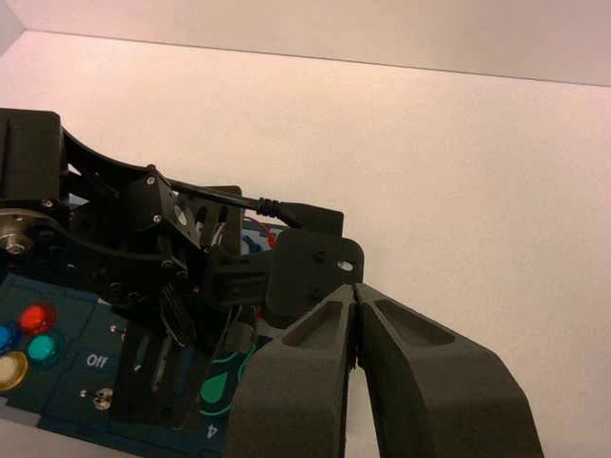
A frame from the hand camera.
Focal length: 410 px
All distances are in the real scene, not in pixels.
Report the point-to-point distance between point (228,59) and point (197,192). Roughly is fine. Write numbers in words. forty-nine centimetres
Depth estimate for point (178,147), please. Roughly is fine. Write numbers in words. sixty centimetres
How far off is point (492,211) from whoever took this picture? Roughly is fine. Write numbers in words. forty-seven centimetres
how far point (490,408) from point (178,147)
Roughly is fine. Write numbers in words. fifty-nine centimetres
